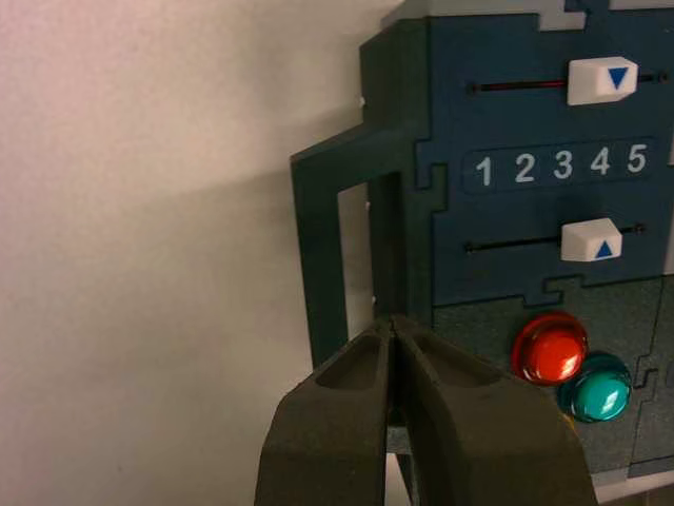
I'd like the distance from the camera to the red button at column 550, row 346. Answer: 6.9 inches
Are the camera and the spot at column 489, row 289 separated by more than 15 inches? Answer: no
Could you work out the distance between the red button at column 550, row 346 and the spot at column 489, row 289? Answer: 1.3 inches
is the spot at column 611, row 299 further away than 5 inches from cam Answer: yes
Say the depth of the spot at column 199, row 127. Answer: 7.2 inches
What's the distance to the spot at column 658, row 119 from the camera position? Answer: 6.3 inches
Tell me the distance from the camera to the spot at column 203, row 30. Answer: 6.9 inches
How far off is the spot at column 454, row 156 from whoever took this picture? Answer: 6.1 inches
